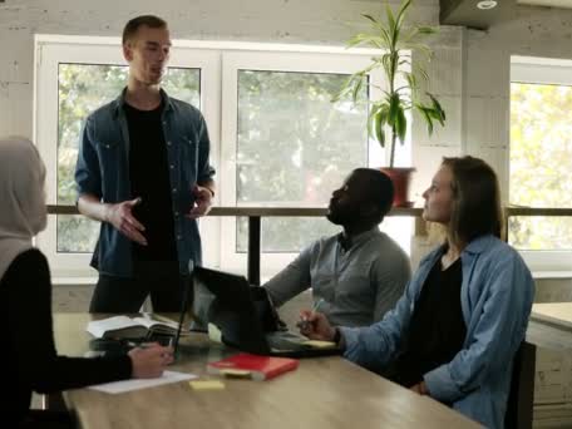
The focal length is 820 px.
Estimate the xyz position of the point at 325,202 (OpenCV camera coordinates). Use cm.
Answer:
(20, -6, 415)

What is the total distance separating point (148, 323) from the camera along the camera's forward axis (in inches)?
90.5

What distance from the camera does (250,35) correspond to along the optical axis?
384 cm

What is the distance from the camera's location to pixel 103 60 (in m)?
3.85

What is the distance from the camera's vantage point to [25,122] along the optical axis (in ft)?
11.7

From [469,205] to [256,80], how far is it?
2077 mm

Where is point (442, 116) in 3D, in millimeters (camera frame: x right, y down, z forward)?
(727, -459, 3840)

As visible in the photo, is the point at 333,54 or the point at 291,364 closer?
the point at 291,364

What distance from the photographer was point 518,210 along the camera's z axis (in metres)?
3.48

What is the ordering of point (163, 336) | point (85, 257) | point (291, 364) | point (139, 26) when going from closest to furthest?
point (291, 364) → point (163, 336) → point (139, 26) → point (85, 257)

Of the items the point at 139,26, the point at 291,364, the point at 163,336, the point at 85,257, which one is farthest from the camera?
the point at 85,257

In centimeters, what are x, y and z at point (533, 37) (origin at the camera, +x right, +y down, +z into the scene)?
(128, -92, 428)

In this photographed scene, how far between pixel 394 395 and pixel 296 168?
102 inches

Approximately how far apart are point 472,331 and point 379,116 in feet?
6.06

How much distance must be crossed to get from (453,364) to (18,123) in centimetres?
236

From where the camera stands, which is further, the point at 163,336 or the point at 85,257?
the point at 85,257

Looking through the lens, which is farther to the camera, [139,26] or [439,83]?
[439,83]

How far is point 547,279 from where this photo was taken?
14.3ft

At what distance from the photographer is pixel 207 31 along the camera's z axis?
3.78 m

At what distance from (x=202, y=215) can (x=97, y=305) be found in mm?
462

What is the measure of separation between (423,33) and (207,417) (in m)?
2.77

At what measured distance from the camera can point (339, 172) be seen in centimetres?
417

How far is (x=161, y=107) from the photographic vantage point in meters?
2.84
